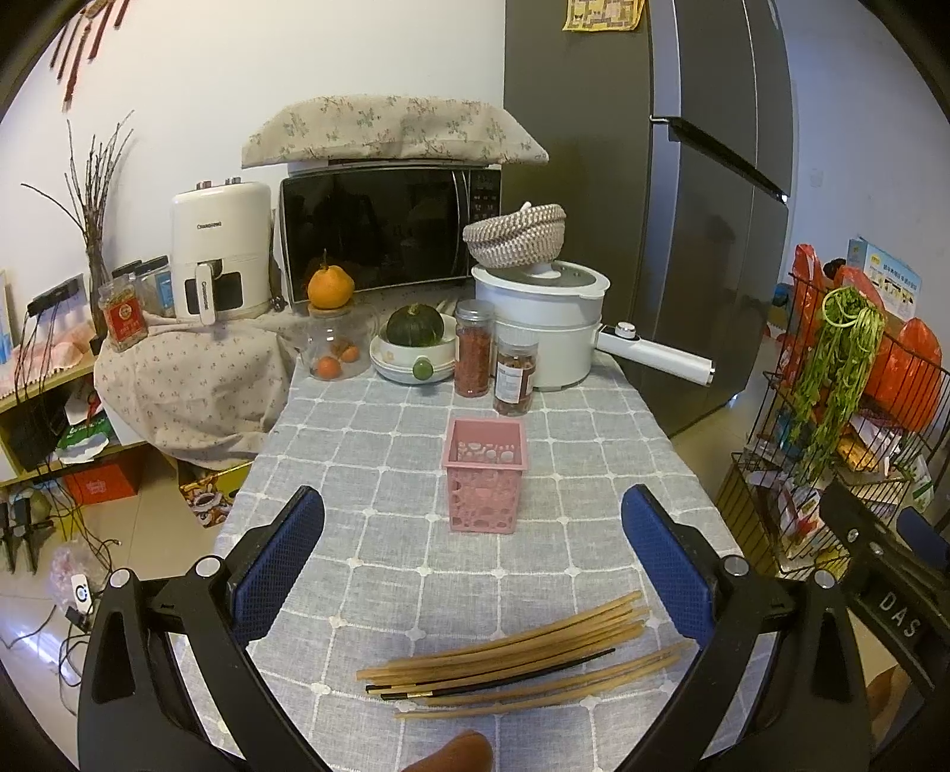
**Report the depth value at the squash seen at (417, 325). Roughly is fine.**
Estimated at 60 centimeters.

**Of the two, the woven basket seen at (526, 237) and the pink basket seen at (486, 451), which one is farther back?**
The woven basket is further.

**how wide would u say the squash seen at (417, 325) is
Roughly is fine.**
Around 10 centimeters, I'd say.

